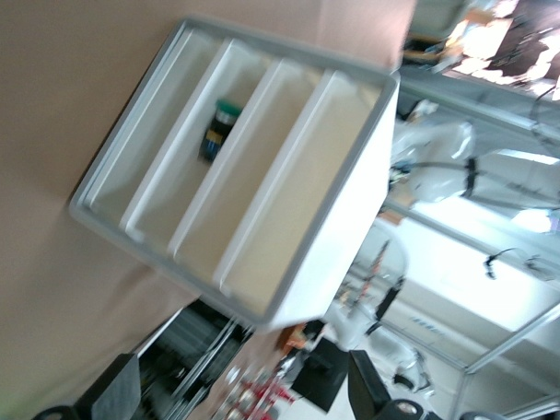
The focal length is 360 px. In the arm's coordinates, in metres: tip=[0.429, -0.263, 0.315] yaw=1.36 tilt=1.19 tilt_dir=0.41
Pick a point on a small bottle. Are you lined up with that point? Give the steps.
Small bottle: pixel (217, 128)
Where the gripper would land, going straight down: left of the image
Error right in the image ≈ 0.228 m
Error up in the image ≈ -0.116 m
Image right, in the arm's axes = (cos(yaw), sin(yaw)) = (cos(1.36), sin(1.36)) = (0.209, 0.978)
Image up, in the arm's axes = (-sin(yaw), cos(yaw)) = (-0.978, 0.209)
Move = error right × image right + error up × image up = 0.228 × (0.209, 0.978) + (-0.116) × (-0.978, 0.209) = (0.161, 0.199) m
New position = tip + move = (0.429, -0.263) + (0.161, 0.199) = (0.590, -0.064) m
Distance to move = √(0.161² + 0.199²) = 0.256 m
Lined up (within 0.02 m)? 0.256 ≥ 0.02, so no
